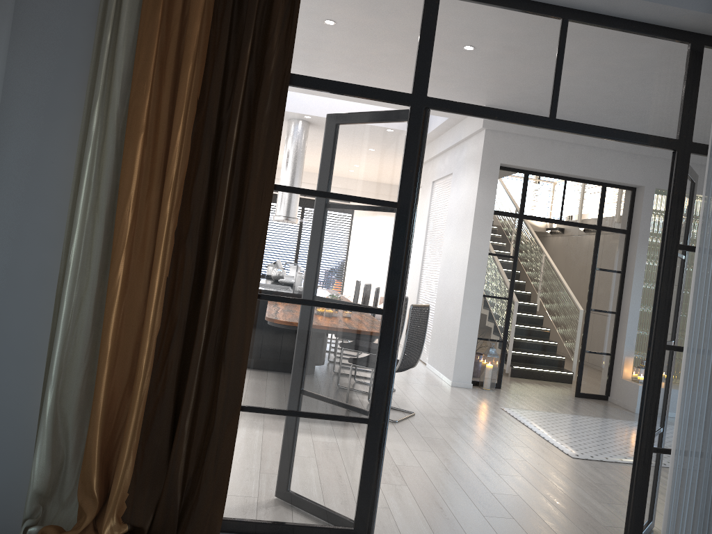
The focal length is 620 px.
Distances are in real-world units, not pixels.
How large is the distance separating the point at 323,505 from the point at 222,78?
198 centimetres

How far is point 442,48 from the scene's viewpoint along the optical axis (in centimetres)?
297

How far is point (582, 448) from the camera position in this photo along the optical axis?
16.8 feet

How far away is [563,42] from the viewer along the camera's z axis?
10.00ft

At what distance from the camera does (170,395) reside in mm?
2478

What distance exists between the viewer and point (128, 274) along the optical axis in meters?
2.50

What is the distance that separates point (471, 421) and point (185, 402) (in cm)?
379

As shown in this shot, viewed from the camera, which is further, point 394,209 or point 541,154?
point 541,154

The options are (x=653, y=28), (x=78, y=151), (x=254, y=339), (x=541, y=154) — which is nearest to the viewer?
(x=78, y=151)

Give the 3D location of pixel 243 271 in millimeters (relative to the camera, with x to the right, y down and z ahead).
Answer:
(-450, 83, 2472)

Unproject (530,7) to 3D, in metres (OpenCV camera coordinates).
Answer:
(0.85, -1.19, 3.02)

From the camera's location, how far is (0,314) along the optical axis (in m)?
2.52

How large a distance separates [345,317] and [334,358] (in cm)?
20

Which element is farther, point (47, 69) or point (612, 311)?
point (612, 311)

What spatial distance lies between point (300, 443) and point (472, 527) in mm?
1117

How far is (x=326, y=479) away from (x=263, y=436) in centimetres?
36

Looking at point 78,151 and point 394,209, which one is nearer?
point 78,151

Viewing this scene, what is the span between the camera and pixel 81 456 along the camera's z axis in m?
2.51

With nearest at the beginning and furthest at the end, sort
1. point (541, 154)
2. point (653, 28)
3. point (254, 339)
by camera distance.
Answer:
point (254, 339)
point (653, 28)
point (541, 154)

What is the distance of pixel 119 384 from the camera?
2.48 m

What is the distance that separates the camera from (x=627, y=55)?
310cm

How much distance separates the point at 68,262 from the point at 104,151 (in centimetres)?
47

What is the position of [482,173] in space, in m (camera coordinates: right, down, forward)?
(1.51, -0.92, 7.32)
